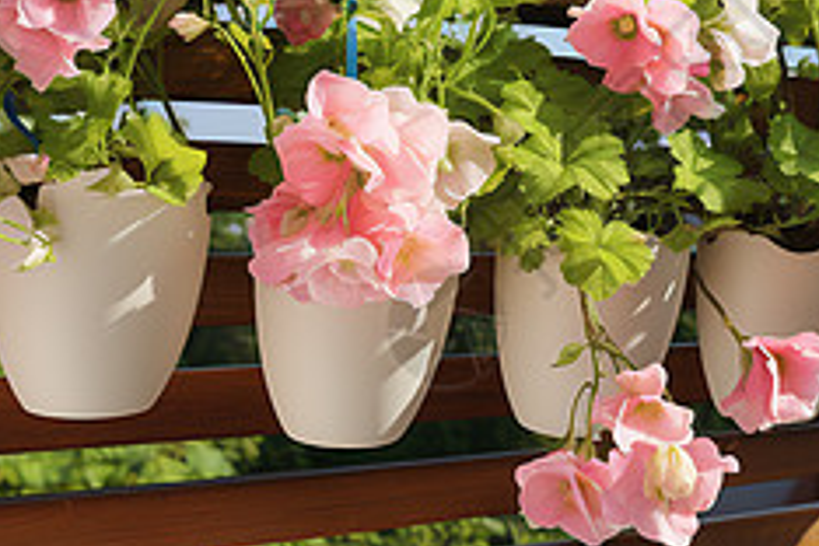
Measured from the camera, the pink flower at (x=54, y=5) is 107.9 cm away.
